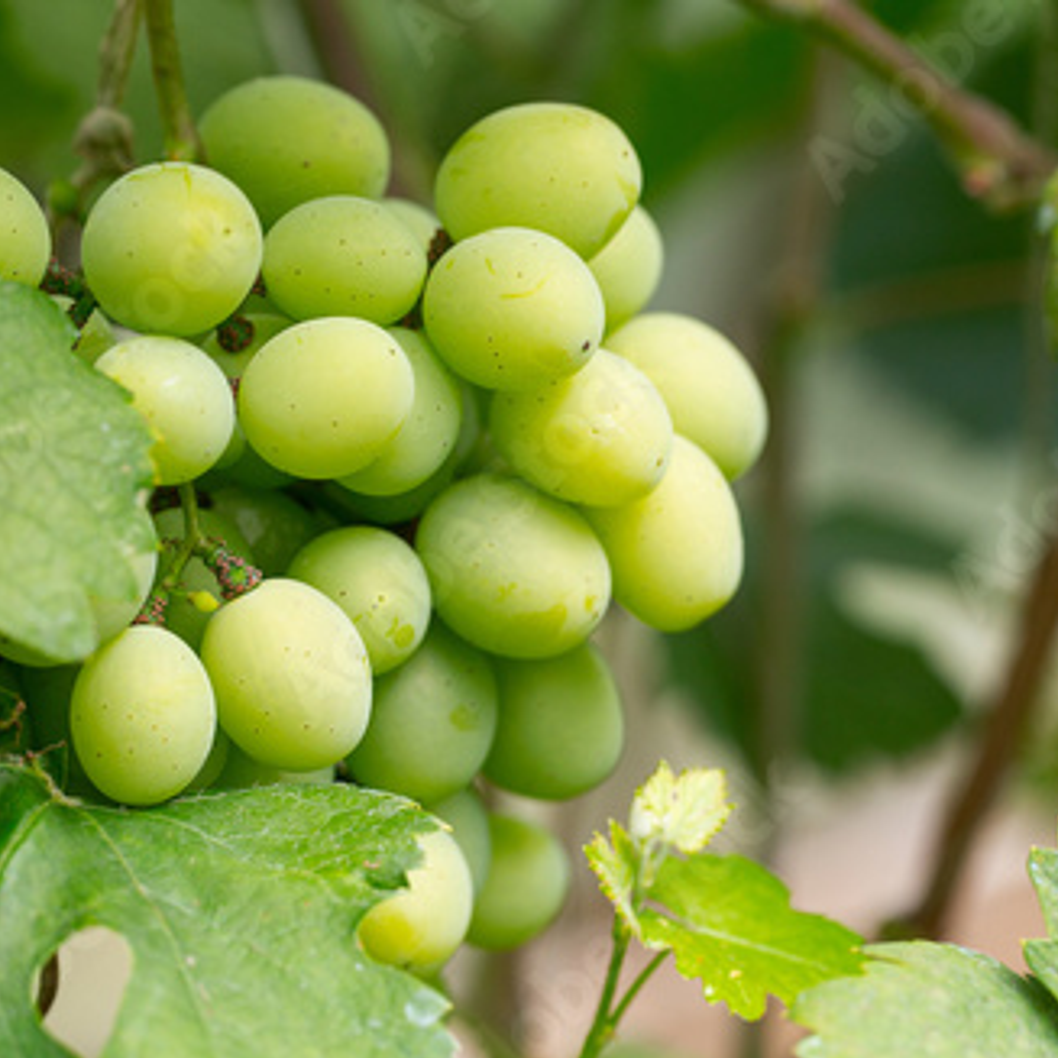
Give me the range from the camera to the green grape near x=541, y=176. Answer in inches. Use a full sentence. -> The range from the camera to the green grape near x=541, y=176 is 8.6in.
please estimate depth for the point at x=910, y=697
Answer in inches. Use a full sentence. -> The range from the camera to the point at x=910, y=697 is 18.1in.
Please give distance of the brown branch near x=1036, y=645 from the bunch of green grapes near x=386, y=473. Answer in inches. Use a full sentence. -> distance from the brown branch near x=1036, y=645 to the bunch of green grapes near x=386, y=473 is roughly 6.7in
Find the real distance, not the image one, between the green grape near x=541, y=176 and the green grape leaf near x=936, y=1020. Answer in inches. Use a full sentence. -> A straight line from the green grape near x=541, y=176 to the green grape leaf near x=936, y=1020 would be 3.4in long.
Can you measure the point at x=910, y=697 to the point at x=53, y=690? Answer in inches. Use a full sentence. -> Taking depth into account, the point at x=910, y=697 and the point at x=53, y=690 are 11.0in apart.
